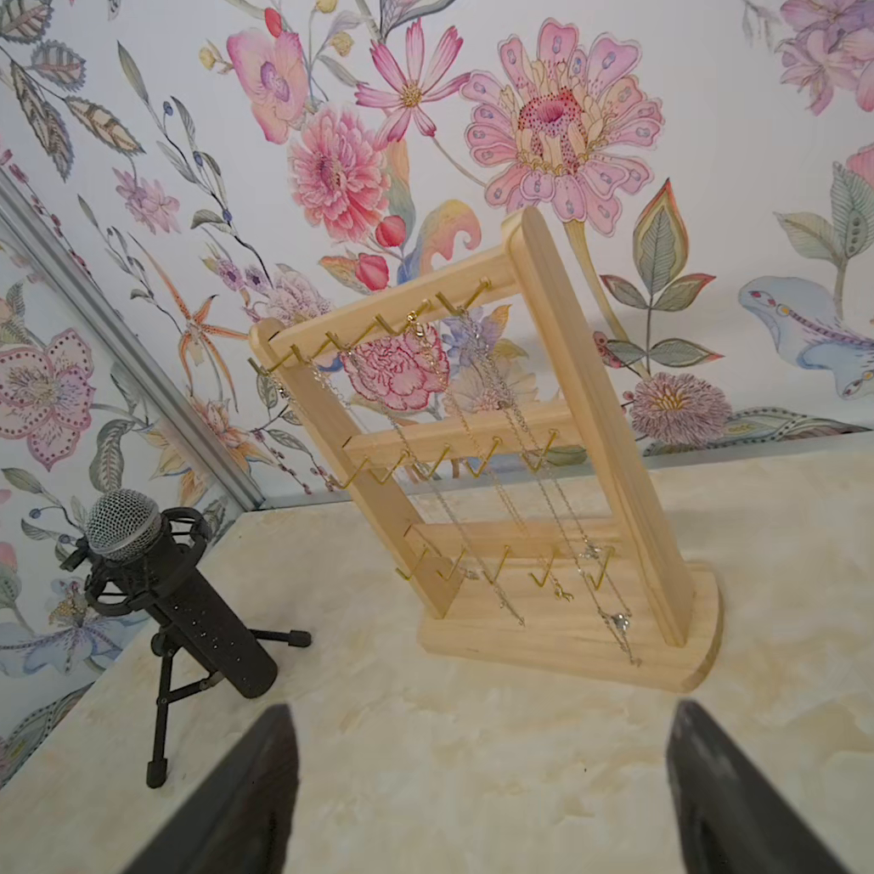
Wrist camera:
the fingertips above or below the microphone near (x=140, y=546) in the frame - Below
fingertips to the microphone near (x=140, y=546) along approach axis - 11 in
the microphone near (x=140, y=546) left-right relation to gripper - Left
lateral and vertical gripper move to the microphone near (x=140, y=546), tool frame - Left 11 in; down 8 in
